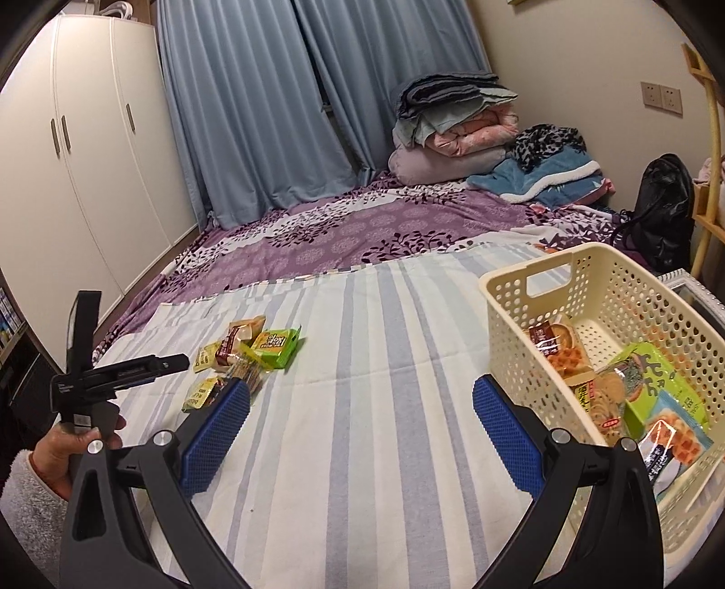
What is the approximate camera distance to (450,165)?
1104 millimetres

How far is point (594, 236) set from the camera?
0.59m

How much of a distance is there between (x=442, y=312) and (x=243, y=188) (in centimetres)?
137.8

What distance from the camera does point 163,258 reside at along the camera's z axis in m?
1.11

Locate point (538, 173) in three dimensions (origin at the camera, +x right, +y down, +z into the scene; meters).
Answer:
(0.670, -0.479, 0.828)

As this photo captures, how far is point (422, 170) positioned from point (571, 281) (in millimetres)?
1070

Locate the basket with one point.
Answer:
(517,326)

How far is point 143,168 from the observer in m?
0.94

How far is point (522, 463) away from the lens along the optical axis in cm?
6.5

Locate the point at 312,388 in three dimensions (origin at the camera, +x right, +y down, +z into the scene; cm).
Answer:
(-5.9, 10.7, 31.9)

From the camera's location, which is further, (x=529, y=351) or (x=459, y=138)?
(x=459, y=138)

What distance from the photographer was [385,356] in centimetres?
33.6

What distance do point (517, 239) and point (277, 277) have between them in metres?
0.68

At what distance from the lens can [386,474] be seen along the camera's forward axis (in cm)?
20.8

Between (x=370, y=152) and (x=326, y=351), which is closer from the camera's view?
(x=326, y=351)

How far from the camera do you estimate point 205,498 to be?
0.20 metres

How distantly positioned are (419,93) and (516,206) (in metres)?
0.60

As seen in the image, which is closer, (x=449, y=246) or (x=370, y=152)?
(x=449, y=246)
